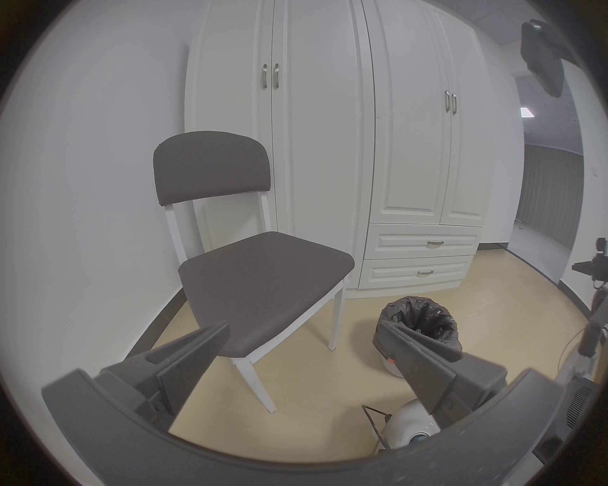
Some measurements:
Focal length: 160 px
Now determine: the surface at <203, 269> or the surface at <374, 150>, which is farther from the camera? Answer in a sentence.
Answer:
From the camera's viewpoint, the farther of the surface at <203, 269> and the surface at <374, 150> is the surface at <374, 150>.
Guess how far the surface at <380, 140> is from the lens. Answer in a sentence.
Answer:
The camera sees the surface at <380, 140> at a depth of 0.547 m.
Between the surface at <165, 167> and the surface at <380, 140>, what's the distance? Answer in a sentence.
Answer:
The Euclidean distance from the surface at <165, 167> to the surface at <380, 140> measures 0.731 m.
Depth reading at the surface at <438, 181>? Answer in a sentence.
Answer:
From the look of it, the surface at <438, 181> is 0.598 m from the camera.
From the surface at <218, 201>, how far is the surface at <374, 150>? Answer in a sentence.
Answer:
The distance from the surface at <218, 201> to the surface at <374, 150> is 0.681 m.
